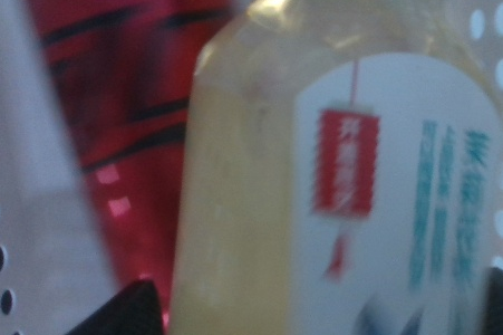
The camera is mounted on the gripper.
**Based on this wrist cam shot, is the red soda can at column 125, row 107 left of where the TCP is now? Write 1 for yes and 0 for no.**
1

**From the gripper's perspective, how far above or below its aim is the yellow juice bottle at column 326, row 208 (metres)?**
up: 0.04 m

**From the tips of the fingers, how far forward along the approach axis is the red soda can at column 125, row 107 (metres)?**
0.07 m

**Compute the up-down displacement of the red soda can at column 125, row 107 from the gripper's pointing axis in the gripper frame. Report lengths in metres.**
up: 0.03 m

